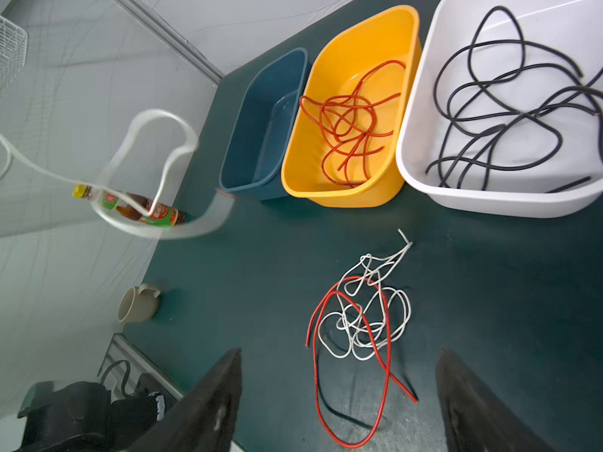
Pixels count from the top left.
### Does the beige mug fit in 0.058 m of space side to side? Write 1 for yes and 0 for no.
0

### What's the z-distance of the beige mug from the camera in m?
0.51 m

### What's the spatial distance between the beige mug near <139, 305> and the glossy yellow bin near <383, 38> in m?
0.63 m

### What's the z-distance of the glossy yellow bin near <383, 38> from the camera in m?
0.37 m

